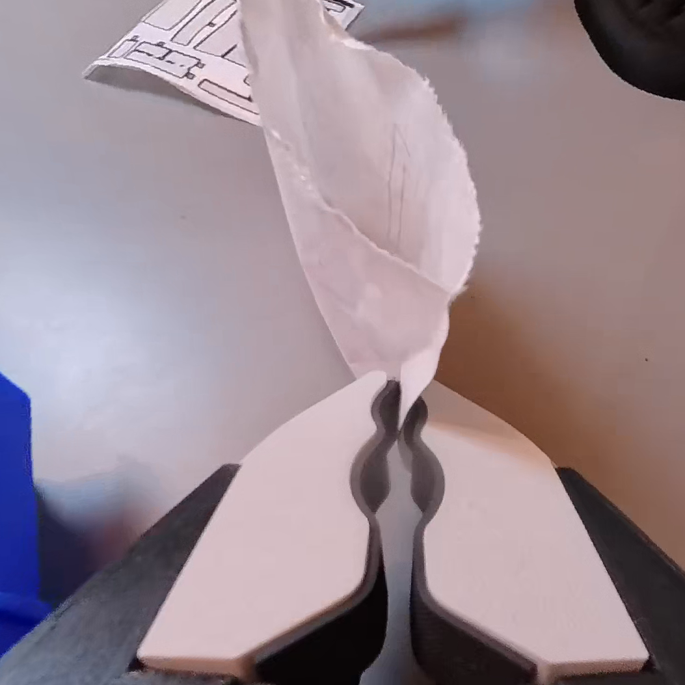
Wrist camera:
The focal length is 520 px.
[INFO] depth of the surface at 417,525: 0.153 m.
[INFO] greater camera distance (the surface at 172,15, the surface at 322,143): The surface at 172,15.
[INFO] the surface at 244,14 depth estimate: 0.127 m.
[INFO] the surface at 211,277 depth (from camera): 0.217 m.
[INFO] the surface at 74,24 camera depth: 0.330 m.
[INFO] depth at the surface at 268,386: 0.186 m.
